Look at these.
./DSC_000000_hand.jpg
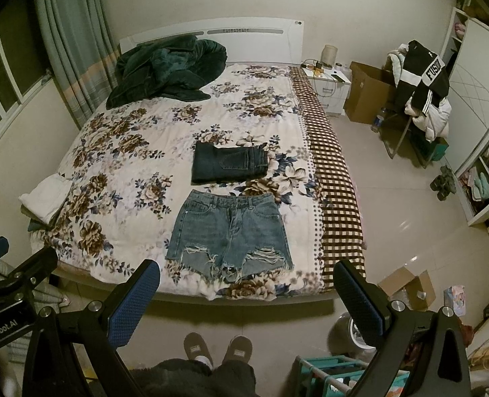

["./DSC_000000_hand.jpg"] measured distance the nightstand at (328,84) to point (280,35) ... 68 cm
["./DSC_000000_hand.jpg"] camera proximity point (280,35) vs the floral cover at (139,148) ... The floral cover at (139,148)
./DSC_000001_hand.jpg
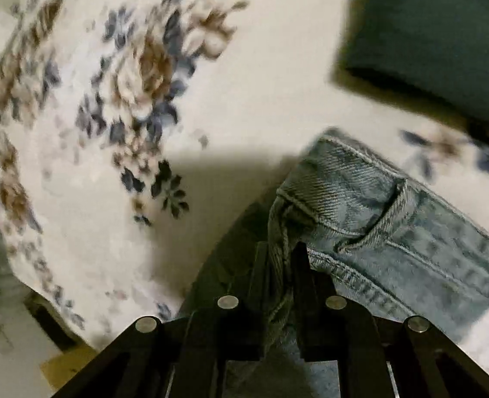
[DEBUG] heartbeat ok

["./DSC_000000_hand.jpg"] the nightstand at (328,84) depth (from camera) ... 169 cm
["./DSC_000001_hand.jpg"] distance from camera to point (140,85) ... 26 cm
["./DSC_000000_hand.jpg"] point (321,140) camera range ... 106 cm
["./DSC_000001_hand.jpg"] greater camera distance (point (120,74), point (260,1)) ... Point (120,74)
